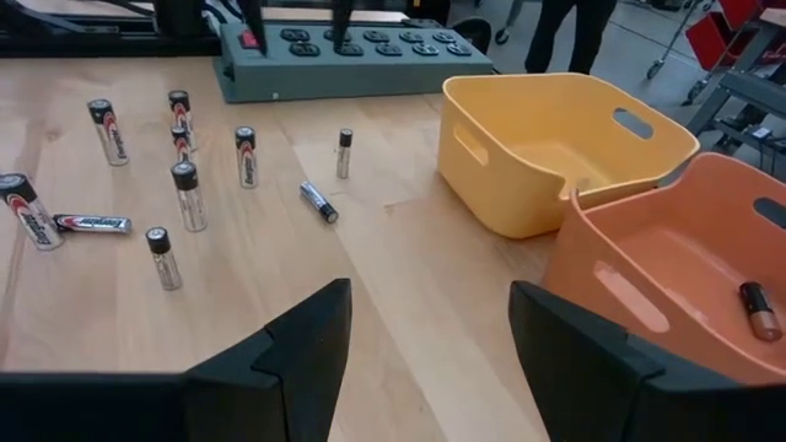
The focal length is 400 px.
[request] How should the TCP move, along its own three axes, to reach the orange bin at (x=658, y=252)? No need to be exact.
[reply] Right by 21 cm / down by 8 cm / forward by 21 cm.
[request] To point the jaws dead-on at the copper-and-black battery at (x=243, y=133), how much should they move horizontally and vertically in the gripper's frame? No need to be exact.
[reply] Left by 12 cm / up by 2 cm.
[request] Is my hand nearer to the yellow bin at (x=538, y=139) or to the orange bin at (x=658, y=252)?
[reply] The orange bin.
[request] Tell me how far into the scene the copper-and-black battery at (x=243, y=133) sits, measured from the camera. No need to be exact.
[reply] 28 cm.
